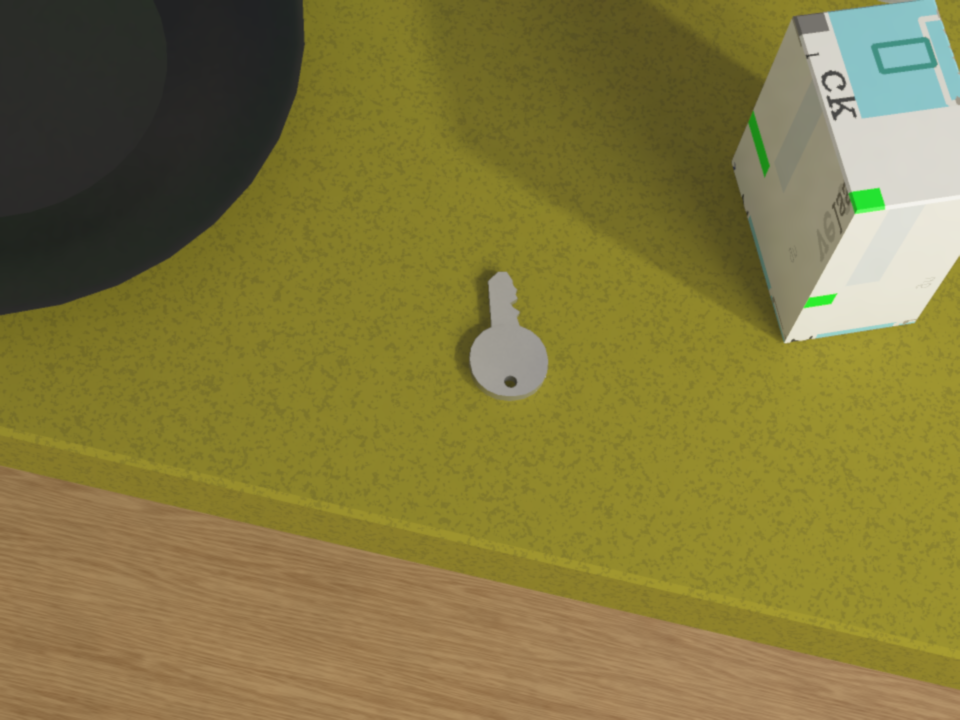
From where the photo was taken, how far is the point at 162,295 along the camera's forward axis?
0.661m

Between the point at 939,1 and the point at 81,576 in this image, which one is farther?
the point at 81,576

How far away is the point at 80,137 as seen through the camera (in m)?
0.675

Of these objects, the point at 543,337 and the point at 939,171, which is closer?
the point at 939,171

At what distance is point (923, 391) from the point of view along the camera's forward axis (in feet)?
2.211

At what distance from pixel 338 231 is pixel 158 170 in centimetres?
5.8

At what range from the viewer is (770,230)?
0.671m

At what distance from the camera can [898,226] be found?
0.612 m

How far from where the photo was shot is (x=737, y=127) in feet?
2.316

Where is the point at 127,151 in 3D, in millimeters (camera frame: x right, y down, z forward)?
(-109, -64, 675)

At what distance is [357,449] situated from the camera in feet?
2.123

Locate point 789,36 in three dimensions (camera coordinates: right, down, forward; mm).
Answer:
(89, -93, 628)

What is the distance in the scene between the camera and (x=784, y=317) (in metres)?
0.671

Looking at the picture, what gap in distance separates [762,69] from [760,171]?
0.189ft

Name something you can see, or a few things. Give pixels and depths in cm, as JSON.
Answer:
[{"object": "box", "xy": [855, 169], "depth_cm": 60.3}]

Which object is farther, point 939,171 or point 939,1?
point 939,1

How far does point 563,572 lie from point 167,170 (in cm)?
17.1

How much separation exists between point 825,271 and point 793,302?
0.032m
